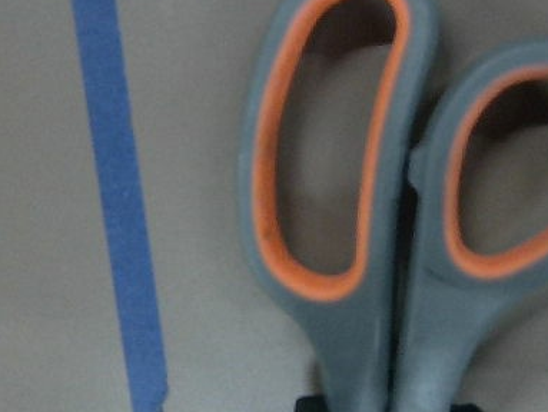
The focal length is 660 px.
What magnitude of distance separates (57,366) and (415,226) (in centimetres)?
9.5

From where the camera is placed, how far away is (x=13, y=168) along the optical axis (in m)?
0.160

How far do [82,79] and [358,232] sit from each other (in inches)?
2.77

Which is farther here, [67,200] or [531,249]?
[67,200]

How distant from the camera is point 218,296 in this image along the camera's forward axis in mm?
157

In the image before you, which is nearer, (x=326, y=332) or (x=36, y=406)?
(x=326, y=332)

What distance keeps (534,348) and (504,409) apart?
0.017 meters

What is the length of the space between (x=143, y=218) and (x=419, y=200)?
0.209 ft

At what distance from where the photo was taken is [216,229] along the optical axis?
15.4cm

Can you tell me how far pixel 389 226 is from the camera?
0.134 meters

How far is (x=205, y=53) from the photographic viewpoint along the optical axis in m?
0.145

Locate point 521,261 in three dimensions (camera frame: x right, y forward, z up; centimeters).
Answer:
(4.9, 12.8, -1.1)

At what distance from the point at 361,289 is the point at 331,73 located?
45 millimetres

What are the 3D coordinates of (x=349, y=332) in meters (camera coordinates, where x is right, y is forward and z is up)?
(0.016, 0.138, -0.026)

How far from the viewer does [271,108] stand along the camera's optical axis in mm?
139

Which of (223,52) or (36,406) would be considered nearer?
(223,52)

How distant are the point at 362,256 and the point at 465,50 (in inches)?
1.88

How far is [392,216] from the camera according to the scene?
0.440 ft

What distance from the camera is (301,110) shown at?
5.57 inches

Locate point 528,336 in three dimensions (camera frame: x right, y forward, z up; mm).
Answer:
(57, 145, -29)

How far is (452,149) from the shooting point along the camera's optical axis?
0.127 meters
